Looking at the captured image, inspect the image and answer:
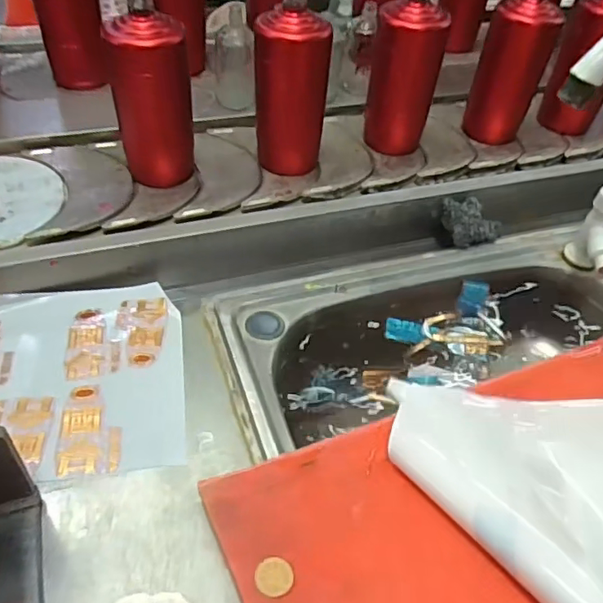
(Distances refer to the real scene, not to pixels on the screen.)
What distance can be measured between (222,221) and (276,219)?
0.063m

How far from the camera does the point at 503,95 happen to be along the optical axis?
2.427 ft

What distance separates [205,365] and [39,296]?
196 mm

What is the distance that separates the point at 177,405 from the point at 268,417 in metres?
0.079

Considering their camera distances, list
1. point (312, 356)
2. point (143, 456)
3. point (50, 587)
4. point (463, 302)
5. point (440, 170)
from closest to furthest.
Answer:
point (50, 587)
point (143, 456)
point (312, 356)
point (463, 302)
point (440, 170)

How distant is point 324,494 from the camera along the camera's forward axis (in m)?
0.422

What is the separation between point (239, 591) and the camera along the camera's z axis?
0.368 m

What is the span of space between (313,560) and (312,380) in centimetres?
20.3

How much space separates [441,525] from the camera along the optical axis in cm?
41.0

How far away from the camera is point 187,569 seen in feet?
1.266

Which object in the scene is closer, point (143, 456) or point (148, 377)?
point (143, 456)

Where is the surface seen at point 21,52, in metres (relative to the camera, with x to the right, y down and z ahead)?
(-0.428, -0.380, 0.868)

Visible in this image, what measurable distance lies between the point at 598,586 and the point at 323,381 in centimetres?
28.5

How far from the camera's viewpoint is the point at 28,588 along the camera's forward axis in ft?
1.178

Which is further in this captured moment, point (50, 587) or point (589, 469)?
point (589, 469)

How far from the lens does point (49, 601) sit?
363mm

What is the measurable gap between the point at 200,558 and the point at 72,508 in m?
0.102

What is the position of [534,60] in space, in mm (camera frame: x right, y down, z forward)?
(293, -302, 710)

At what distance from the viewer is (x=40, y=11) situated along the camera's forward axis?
0.744 m

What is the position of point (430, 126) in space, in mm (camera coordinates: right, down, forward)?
(182, -248, 800)

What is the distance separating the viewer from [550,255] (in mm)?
664

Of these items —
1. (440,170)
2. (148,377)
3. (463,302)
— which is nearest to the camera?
(148,377)

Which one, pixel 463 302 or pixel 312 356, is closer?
pixel 312 356
